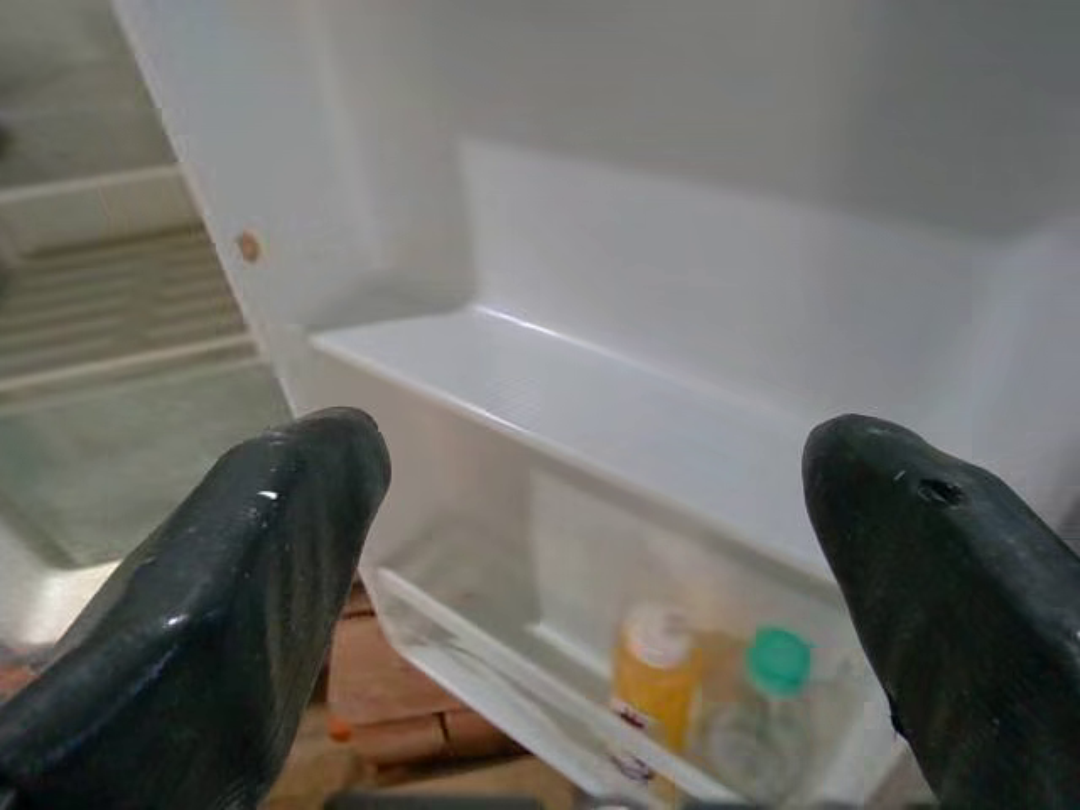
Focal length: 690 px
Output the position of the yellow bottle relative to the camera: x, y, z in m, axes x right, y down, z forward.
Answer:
0.073, 0.153, 0.430
